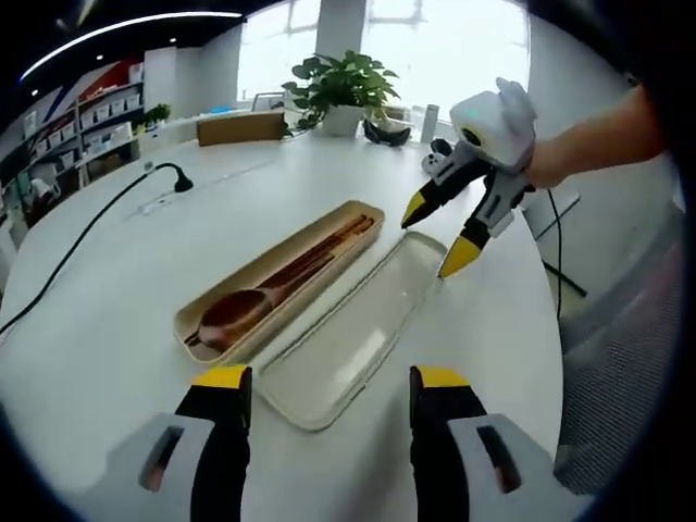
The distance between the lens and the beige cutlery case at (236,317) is 6 inches.
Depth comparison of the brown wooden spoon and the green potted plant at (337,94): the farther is the green potted plant.
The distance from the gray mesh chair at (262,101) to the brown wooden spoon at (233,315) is 128 inches.
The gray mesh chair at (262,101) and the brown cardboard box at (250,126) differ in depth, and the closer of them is the brown cardboard box.
